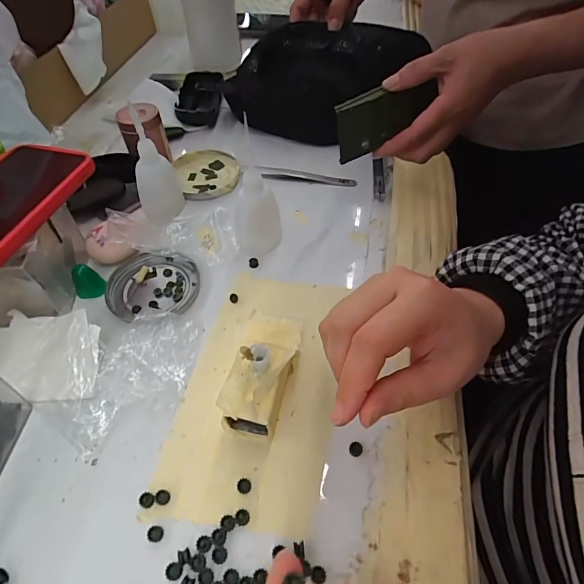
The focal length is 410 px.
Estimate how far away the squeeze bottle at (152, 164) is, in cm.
38.2
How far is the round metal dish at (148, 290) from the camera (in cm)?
35.8
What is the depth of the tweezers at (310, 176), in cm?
44.9
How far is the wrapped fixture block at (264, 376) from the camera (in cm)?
28.3
